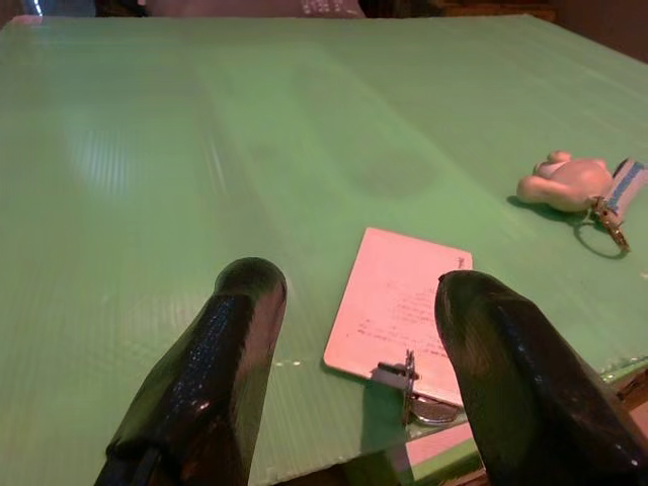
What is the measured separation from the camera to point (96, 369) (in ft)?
0.480

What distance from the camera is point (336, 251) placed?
0.201m

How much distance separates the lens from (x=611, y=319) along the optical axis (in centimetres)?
18.5

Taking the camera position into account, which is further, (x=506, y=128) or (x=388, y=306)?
(x=506, y=128)

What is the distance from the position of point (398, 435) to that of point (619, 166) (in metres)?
0.237

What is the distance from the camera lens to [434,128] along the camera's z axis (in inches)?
12.21

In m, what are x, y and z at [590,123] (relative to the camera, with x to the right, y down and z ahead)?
(0.220, -0.102, 0.345)

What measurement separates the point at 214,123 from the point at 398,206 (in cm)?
14.4

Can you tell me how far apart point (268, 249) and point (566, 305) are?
0.459 feet

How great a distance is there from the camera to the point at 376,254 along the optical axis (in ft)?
0.646

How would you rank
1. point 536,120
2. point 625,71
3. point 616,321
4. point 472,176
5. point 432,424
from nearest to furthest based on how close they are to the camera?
point 432,424 < point 616,321 < point 472,176 < point 536,120 < point 625,71

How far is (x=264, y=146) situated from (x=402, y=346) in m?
0.166

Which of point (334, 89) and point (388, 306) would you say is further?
point (334, 89)

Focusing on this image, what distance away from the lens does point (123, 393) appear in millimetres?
141

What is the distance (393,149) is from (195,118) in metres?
0.139

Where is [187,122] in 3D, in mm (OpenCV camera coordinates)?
(-96, -84, 283)

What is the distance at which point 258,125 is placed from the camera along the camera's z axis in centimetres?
28.8

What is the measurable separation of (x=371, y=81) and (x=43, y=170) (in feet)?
0.864

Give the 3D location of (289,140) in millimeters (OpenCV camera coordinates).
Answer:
(-26, -70, 276)

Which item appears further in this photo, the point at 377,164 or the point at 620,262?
the point at 377,164

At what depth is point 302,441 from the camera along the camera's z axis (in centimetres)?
13.4

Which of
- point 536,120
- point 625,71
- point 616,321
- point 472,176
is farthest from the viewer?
point 625,71

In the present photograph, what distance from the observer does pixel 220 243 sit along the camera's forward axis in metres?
0.198
